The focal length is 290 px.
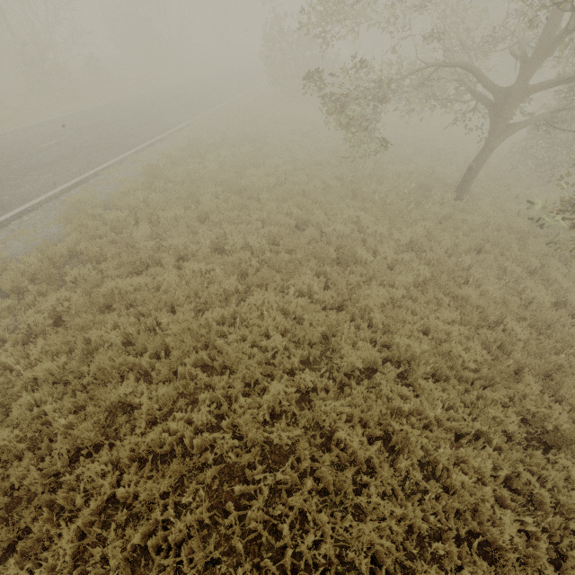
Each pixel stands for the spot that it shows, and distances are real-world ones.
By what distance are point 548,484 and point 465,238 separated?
694 cm

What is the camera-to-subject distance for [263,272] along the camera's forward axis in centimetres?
719

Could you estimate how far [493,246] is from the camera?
9.04 meters

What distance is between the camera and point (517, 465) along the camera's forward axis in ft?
14.4

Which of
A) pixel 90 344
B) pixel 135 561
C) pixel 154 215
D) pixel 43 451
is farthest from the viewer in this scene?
pixel 154 215

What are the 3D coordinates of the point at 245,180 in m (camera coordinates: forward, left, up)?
(11.95, 1.74, 4.46)

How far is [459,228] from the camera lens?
10359 mm

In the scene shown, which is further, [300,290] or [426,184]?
[426,184]

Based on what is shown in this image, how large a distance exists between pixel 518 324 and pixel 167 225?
31.7 feet

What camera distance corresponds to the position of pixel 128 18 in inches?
1150

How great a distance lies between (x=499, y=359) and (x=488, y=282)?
278 centimetres

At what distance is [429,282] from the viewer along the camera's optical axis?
7211mm

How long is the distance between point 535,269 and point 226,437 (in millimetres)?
9722

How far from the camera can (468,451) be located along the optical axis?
4512 millimetres

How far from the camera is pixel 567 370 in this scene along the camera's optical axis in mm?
5664

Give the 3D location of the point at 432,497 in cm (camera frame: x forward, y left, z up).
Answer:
(405, -204, -296)

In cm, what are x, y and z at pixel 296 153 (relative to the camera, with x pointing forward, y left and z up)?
(1443, -43, 674)

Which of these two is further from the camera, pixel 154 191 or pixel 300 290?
pixel 154 191

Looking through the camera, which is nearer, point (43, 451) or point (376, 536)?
point (376, 536)

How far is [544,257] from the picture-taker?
852cm

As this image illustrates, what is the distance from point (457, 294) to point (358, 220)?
4346mm

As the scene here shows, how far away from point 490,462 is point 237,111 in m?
21.4

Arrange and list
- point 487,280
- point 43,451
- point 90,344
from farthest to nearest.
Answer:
point 487,280
point 90,344
point 43,451
